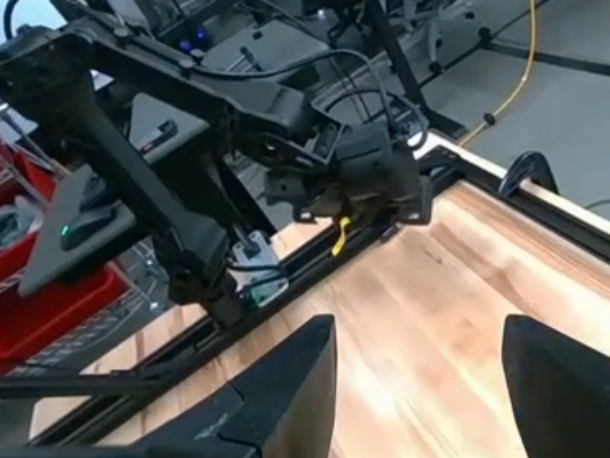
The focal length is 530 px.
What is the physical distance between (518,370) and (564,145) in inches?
89.48

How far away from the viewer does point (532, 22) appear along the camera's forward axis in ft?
10.179

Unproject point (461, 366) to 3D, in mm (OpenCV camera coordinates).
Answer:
(153, 135, 500)

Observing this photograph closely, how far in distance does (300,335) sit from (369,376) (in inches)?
19.16

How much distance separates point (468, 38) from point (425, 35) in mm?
273

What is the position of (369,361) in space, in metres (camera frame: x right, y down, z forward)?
(0.072, 0.145, 0.572)

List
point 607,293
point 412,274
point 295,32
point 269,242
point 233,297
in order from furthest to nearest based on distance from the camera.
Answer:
1. point 295,32
2. point 269,242
3. point 233,297
4. point 412,274
5. point 607,293

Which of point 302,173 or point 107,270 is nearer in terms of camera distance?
point 302,173

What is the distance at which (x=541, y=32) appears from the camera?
9.708 ft

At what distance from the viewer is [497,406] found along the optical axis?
0.447 metres

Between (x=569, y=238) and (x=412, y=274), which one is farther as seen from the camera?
(x=412, y=274)

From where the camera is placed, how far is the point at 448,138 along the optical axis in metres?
2.595

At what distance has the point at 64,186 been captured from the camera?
5.141 ft

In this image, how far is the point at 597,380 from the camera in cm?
6.9

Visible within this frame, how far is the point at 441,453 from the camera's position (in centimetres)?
44.4

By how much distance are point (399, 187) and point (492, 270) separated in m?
0.148

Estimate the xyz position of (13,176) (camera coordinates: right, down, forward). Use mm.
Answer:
(-1119, -202, 2241)

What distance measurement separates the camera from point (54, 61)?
0.524 meters

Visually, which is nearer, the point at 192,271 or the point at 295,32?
the point at 192,271

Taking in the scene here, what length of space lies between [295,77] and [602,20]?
95.91 inches

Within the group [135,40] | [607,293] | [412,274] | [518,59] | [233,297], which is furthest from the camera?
[518,59]

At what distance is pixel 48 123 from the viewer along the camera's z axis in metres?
0.569

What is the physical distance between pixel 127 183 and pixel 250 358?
259 millimetres
